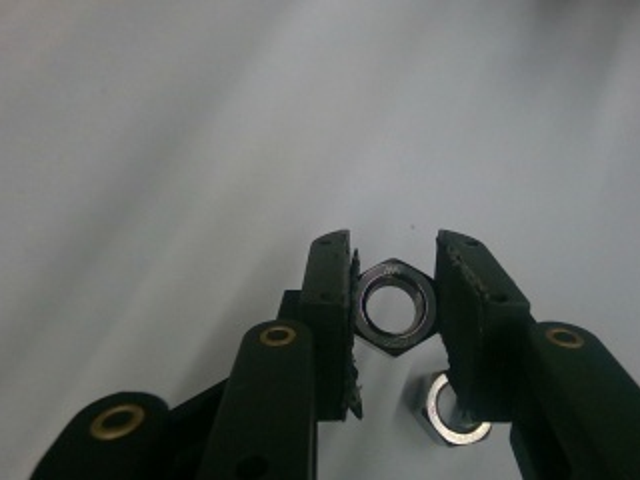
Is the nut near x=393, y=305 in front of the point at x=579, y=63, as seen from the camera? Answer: yes
